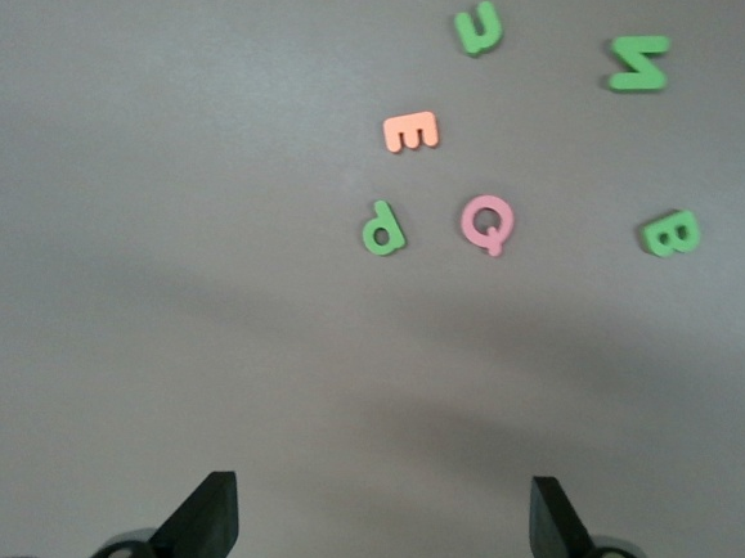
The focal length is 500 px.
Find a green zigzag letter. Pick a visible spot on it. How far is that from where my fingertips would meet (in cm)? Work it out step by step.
Where the fingertips would meet: at (384, 499), depth ≈ 16.4 cm
Green zigzag letter: at (633, 49), depth ≈ 29.5 cm
Ahead = object depth - fingertip depth = 29.5 - 16.4 = 13.1 cm
Right of the fingertips ≈ 14.0 cm
Down from the fingertips ≈ -21.9 cm
Distance = √(ahead² + right² + down²) = √(13.1² + 14.0² + (-21.9)²) = 29.1 cm
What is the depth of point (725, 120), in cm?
30.8
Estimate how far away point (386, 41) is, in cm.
30.6
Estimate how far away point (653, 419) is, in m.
0.35
